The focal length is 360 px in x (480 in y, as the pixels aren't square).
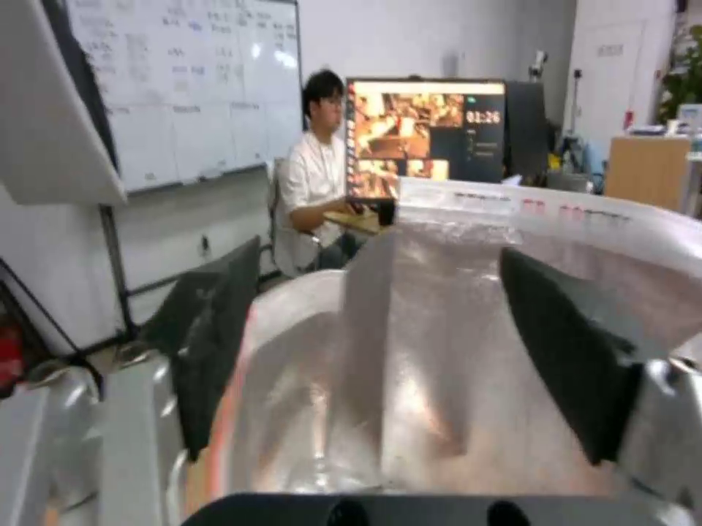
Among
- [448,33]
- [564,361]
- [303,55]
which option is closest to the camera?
[564,361]

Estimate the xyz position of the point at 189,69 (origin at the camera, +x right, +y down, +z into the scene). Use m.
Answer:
(-1.173, -1.051, 2.544)

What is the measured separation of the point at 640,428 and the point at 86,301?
299.9 centimetres

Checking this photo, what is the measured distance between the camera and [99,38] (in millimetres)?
2153

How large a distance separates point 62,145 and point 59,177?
149mm

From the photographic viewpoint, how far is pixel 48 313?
225.6 cm

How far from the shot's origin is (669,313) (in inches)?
9.41

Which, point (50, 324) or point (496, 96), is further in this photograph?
point (50, 324)

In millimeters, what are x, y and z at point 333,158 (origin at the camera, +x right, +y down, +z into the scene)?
(-111, -492, 2201)

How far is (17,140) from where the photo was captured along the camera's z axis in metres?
1.231

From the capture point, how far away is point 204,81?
2.637m

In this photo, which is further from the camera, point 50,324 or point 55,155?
point 50,324

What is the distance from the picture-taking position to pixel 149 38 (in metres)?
2.336

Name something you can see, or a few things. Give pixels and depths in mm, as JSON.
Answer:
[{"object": "whiteboard", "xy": [183, 88], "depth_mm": 2542}]

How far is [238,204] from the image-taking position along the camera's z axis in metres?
3.118

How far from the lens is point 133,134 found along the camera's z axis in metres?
2.363

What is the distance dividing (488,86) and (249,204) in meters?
2.297

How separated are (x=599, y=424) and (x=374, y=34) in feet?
12.373
